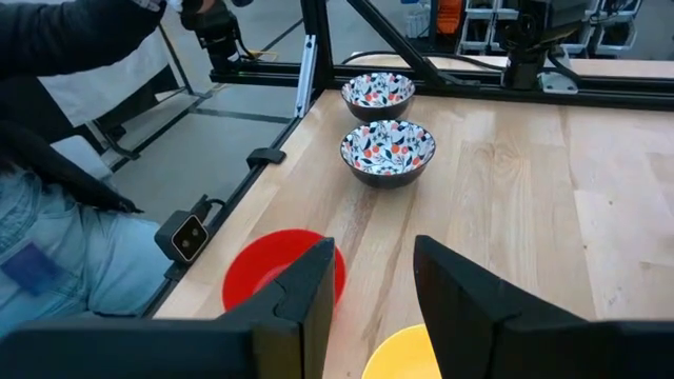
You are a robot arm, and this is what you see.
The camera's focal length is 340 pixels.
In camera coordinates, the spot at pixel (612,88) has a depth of 57.6 cm.
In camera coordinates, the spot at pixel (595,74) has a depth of 62.6 cm.
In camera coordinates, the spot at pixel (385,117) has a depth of 55.0 cm.
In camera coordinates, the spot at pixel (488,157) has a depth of 49.0 cm.
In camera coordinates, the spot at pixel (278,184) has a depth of 49.8 cm.
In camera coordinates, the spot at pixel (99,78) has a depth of 203.5 cm.
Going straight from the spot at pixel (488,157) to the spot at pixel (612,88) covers 29.4 cm.
